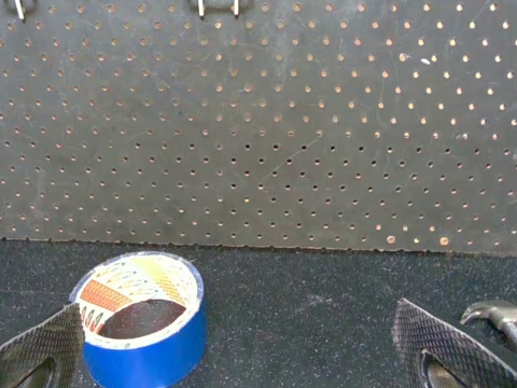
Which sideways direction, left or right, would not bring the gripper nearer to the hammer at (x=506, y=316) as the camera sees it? left
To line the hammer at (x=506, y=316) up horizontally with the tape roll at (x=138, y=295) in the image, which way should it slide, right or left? left
